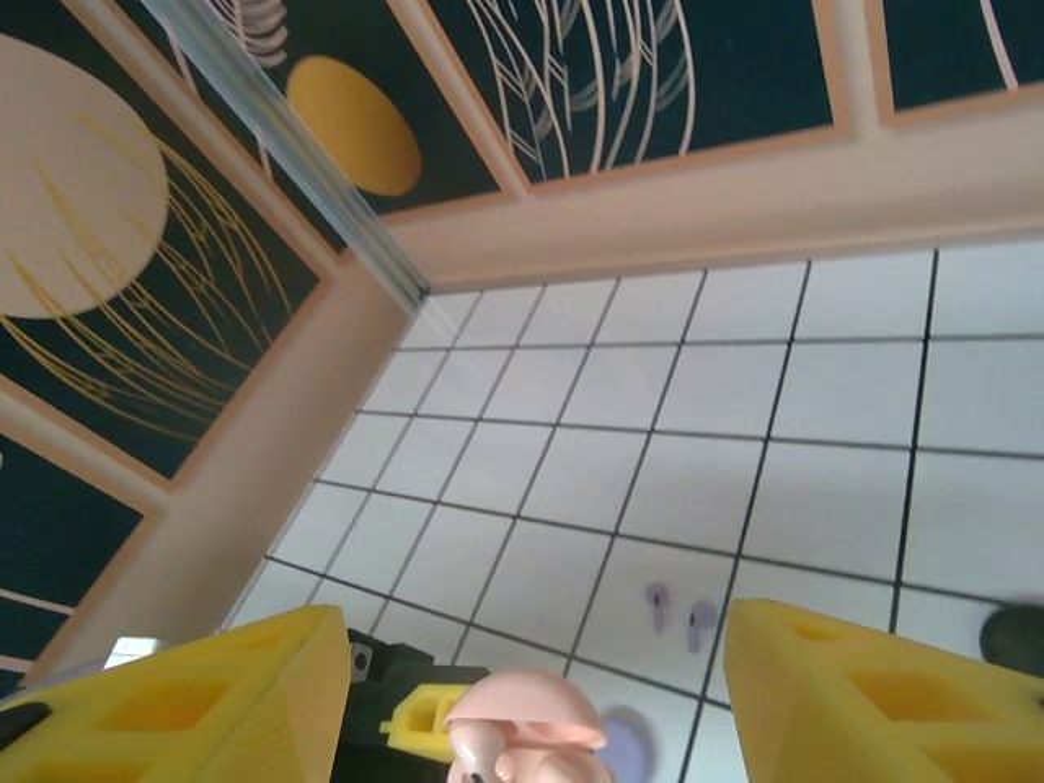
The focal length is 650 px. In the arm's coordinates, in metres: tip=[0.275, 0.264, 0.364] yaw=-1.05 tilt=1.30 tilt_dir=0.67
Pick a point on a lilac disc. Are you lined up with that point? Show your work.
Lilac disc: at (628, 759)
Spot straight below the gripper: below the picture
Gap right in the picture ≈ -0.115 m
Gap up in the picture ≈ 0.089 m
Picture right, in the arm's axes = (cos(yaw), sin(yaw)) = (cos(-1.05), sin(-1.05)) = (0.498, -0.867)
Picture up, in the arm's axes = (-sin(yaw), cos(yaw)) = (0.867, 0.498)
Move = gap right * picture right + gap up * picture up = -0.115 * (0.498, -0.867) + 0.089 * (0.867, 0.498) = (0.020, 0.144) m
New position = tip + move = (0.275, 0.264) + (0.020, 0.144) = (0.295, 0.408) m
Length of the move = sqrt(0.020^2 + 0.144^2) = 0.145 m
Lined up (within 0.02 m)? 0.145 >= 0.02, so no
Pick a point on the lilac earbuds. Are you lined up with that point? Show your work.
Lilac earbuds: at (658, 606)
Spot straight below the gripper: below the picture
Gap right in the picture ≈ -0.078 m
Gap up in the picture ≈ 0.181 m
Picture right, in the arm's axes = (cos(yaw), sin(yaw)) = (cos(-1.05), sin(-1.05)) = (0.498, -0.867)
Picture up, in the arm's axes = (-sin(yaw), cos(yaw)) = (0.867, 0.498)
Move = gap right * picture right + gap up * picture up = -0.078 * (0.498, -0.867) + 0.181 * (0.867, 0.498) = (0.118, 0.158) m
New position = tip + move = (0.275, 0.264) + (0.118, 0.158) = (0.393, 0.422) m
Length of the move = sqrt(0.118^2 + 0.158^2) = 0.197 m
Lined up (within 0.02 m)? 0.197 >= 0.02, so no
